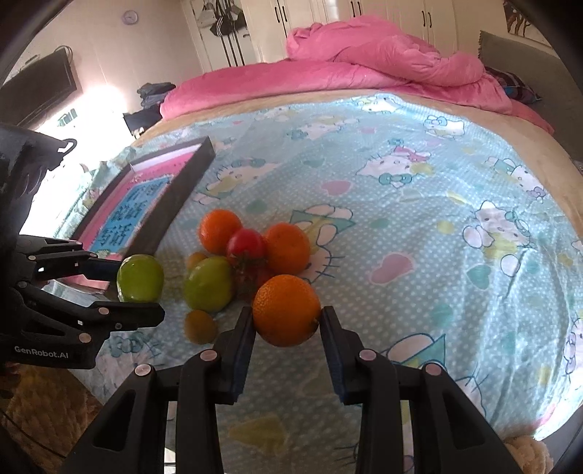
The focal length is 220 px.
How broad is the orange at (286, 305)?
A) 7cm
B) 3cm
Answer: B
Tell me how far into the scene the blue cartoon-print bedsheet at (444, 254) sits, measured from the camera.
A) 30cm
B) 15cm
Answer: B
Which of the orange at (286, 305) and the green fruit at (209, 287) is at the greater distance from the camera?
A) the green fruit
B) the orange
Answer: A
